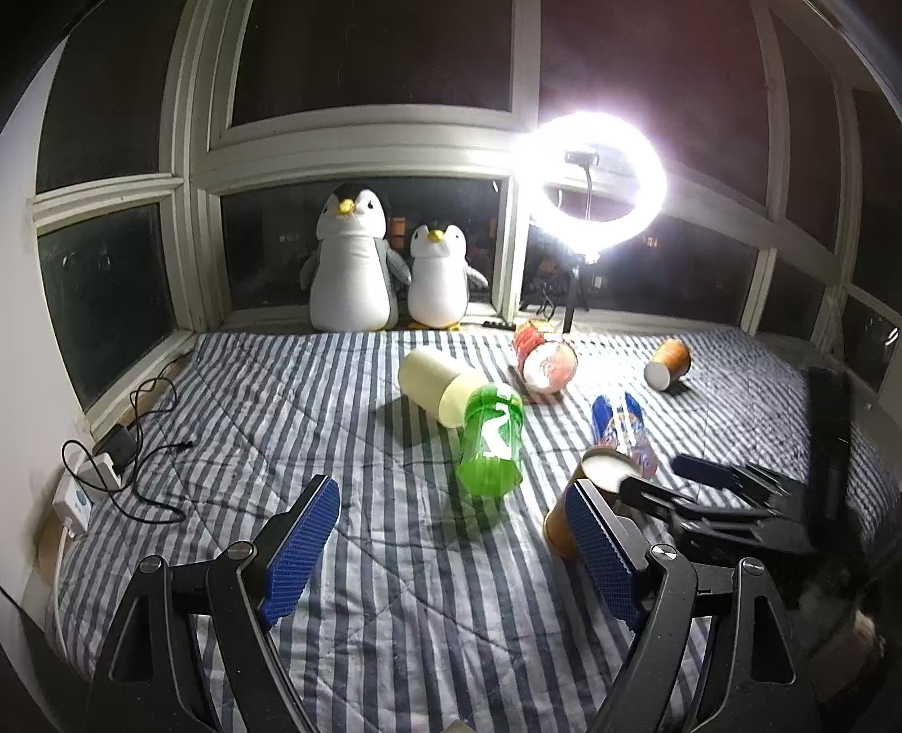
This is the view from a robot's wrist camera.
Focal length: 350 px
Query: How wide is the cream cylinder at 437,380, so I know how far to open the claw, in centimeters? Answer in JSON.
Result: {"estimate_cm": 6.9}
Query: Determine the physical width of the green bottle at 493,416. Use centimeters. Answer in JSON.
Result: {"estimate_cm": 5.8}
